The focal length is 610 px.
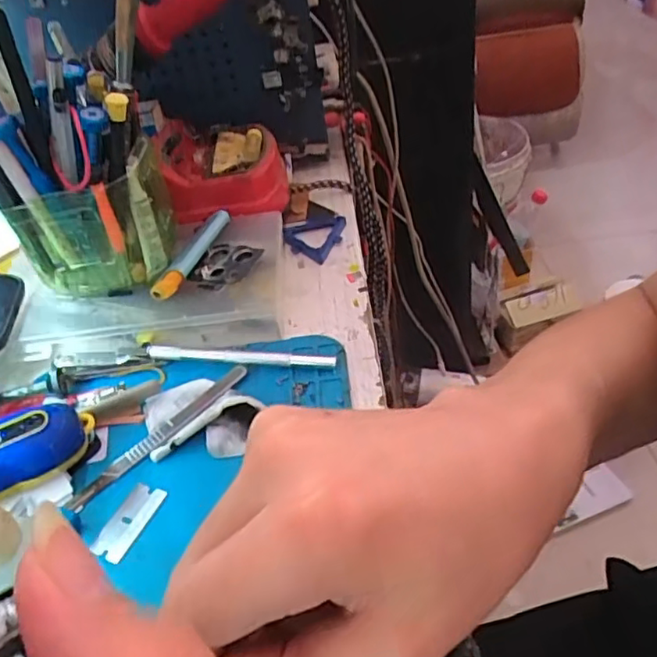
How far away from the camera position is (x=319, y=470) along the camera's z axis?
16.3 cm

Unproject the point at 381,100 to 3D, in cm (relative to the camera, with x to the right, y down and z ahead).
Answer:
(6.9, -29.8, 77.9)

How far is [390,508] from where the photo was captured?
0.161 m

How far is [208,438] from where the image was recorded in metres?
0.317

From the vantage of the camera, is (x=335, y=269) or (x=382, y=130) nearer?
(x=335, y=269)

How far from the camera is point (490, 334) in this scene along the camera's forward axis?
1.427 m

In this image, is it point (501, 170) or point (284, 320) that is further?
point (501, 170)

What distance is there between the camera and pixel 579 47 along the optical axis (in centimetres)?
212.0

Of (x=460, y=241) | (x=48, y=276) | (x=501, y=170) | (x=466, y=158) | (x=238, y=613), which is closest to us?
(x=238, y=613)

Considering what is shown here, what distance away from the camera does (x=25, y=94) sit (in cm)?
30.2

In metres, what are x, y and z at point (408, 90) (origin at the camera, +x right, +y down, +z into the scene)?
(0.106, -0.318, 0.796)

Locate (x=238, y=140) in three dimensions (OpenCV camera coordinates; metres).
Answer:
(-0.072, -0.150, 0.473)

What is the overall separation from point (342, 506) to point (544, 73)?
2.229 m

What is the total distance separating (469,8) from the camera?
0.752 meters

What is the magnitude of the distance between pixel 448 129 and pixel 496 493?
791mm

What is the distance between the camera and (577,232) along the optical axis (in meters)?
1.940

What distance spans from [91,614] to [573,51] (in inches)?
94.77

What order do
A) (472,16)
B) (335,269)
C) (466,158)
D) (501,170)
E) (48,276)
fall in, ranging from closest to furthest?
(48,276) < (335,269) < (472,16) < (466,158) < (501,170)

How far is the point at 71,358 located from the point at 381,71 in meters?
0.551

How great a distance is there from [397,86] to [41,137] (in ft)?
1.829

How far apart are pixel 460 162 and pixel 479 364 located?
547mm

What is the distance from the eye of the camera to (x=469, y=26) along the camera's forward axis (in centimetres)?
78.4

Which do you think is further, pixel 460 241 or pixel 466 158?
pixel 460 241
